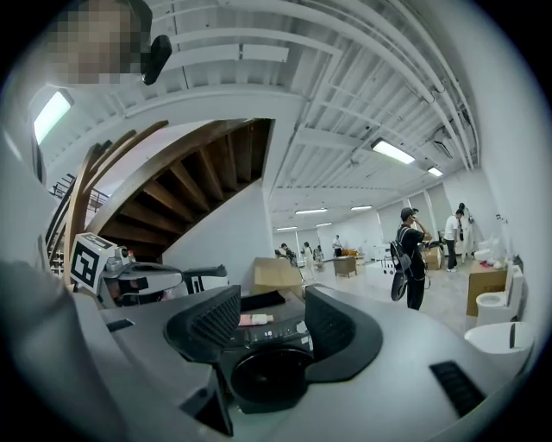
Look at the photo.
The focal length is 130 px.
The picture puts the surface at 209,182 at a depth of one hundred thirty-eight centimetres.
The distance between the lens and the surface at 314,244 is five hundred ninety-two centimetres.
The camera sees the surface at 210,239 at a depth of one hundred eighty-six centimetres.
